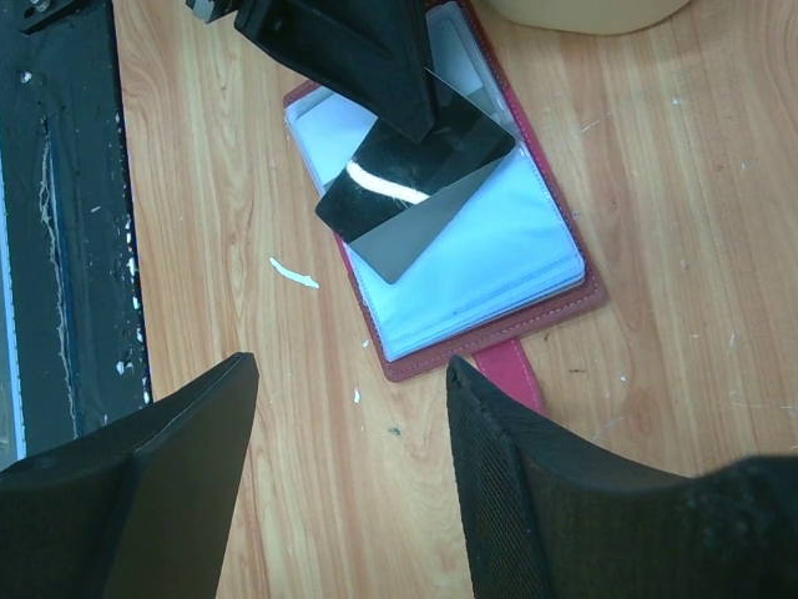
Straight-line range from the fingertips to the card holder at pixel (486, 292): 9.9 cm.
